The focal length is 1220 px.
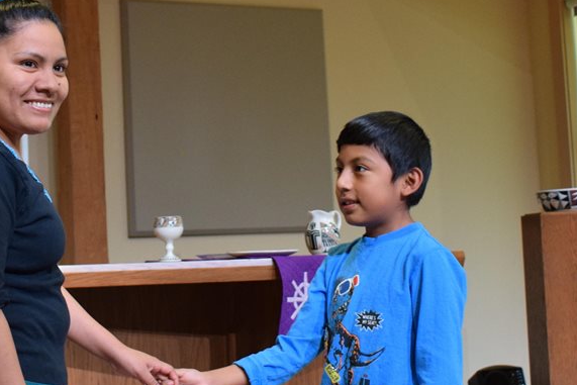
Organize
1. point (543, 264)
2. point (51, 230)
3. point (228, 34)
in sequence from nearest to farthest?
point (51, 230) < point (543, 264) < point (228, 34)

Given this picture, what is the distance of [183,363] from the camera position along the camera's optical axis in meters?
3.91

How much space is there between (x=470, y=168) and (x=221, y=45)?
148 centimetres

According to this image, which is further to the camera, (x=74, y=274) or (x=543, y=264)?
(x=543, y=264)

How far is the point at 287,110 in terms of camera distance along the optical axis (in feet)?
19.0

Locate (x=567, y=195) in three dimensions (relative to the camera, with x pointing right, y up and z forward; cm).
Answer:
(104, -1, 467)

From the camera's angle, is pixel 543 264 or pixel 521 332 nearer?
pixel 543 264

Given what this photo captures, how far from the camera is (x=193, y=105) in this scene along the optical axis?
18.2 feet

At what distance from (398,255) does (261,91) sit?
12.4 feet

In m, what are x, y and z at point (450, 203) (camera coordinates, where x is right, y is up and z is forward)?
(0.81, -0.05, 6.19)

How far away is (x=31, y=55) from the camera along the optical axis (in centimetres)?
158

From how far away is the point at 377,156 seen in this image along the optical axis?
6.74 feet

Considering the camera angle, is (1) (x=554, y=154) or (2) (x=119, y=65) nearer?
(2) (x=119, y=65)

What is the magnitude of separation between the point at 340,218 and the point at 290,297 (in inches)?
40.6

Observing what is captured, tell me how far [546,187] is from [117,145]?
232cm

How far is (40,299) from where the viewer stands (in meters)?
1.53

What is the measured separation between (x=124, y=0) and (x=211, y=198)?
98 cm

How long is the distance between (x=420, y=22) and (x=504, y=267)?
131cm

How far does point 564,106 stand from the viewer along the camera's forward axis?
625 cm

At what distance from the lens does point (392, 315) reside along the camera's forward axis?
1.96m

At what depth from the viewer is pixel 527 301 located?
4.72 m

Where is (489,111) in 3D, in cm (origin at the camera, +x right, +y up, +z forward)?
(103, 42, 632)

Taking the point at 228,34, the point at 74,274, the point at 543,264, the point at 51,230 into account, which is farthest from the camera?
the point at 228,34
